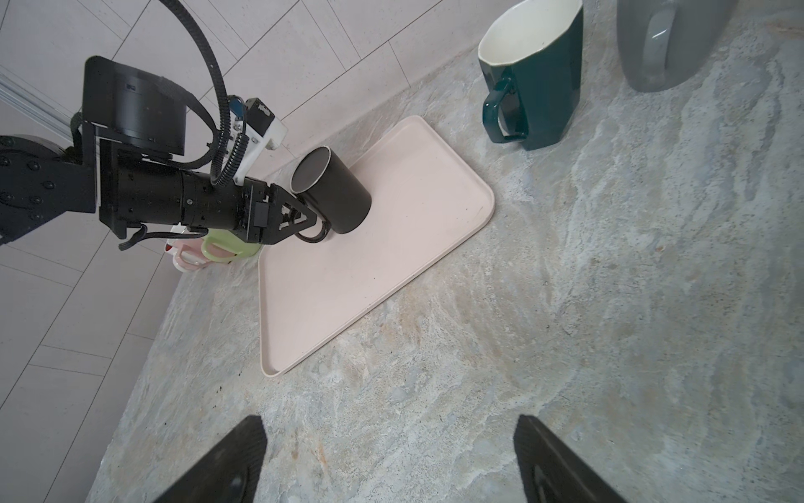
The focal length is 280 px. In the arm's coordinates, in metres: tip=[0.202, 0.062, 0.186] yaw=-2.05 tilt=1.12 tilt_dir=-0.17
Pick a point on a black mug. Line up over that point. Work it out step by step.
Black mug: pixel (325, 185)
Where the gripper would land: (504, 449)
Offset right in the picture ≈ -0.154 m
Offset up in the picture ≈ 0.293 m
Picture right, in the arm's axes = (cos(yaw), sin(yaw)) = (cos(-2.05), sin(-2.05)) = (-0.461, -0.887)
Picture up, in the arm's axes = (-sin(yaw), cos(yaw)) = (0.887, -0.461)
Move = offset right × picture right + offset up × picture up = -0.154 × (-0.461, -0.887) + 0.293 × (0.887, -0.461) = (0.331, 0.002) m
Target = tip + move = (0.202, 0.062) + (0.331, 0.002) = (0.533, 0.064) m
Length of the move = √(0.331² + 0.002²) = 0.331 m
Lined up before the move (within 0.02 m)? 0.331 ≥ 0.02, so no
